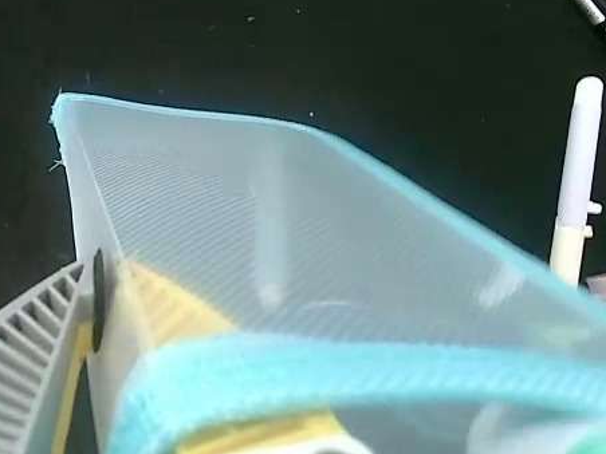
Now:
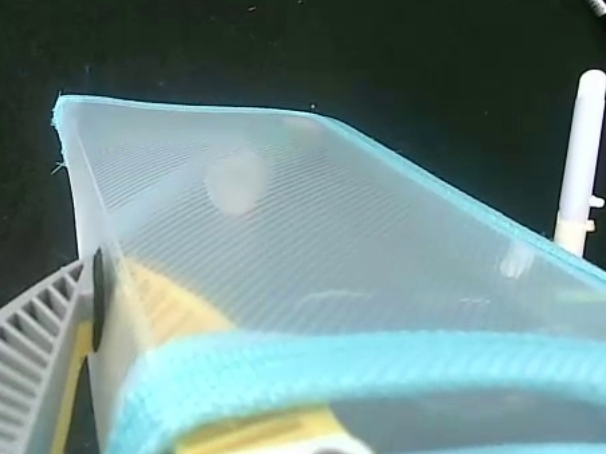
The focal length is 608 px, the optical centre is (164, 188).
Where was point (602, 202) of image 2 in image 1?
[600, 208]
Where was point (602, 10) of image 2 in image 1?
[597, 19]
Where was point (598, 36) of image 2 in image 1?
[595, 45]
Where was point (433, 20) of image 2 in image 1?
[430, 28]
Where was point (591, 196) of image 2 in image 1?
[589, 202]
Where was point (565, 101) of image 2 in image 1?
[562, 108]
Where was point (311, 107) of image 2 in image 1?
[309, 115]
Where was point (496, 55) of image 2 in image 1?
[493, 63]
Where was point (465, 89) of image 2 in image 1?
[462, 96]
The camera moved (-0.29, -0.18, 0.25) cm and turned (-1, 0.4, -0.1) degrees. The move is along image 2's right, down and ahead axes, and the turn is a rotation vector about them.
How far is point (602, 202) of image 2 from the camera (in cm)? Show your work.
In image 1: (600, 208)
Lens distortion: small
Without the rotation = (600, 208) rotated by (1, -0.4, 0.1) degrees = (593, 198)
Parallax in x = 593 − 602 = -9 px, too small to triangulate
Depth ≈ 30.0 cm
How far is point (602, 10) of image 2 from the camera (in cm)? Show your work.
In image 1: (597, 19)
Lens distortion: small
Without the rotation = (597, 19) rotated by (1, -0.4, 0.1) degrees = (593, 9)
Parallax in x = 593 − 602 = -9 px, too small to triangulate
Depth ≈ 32.2 cm
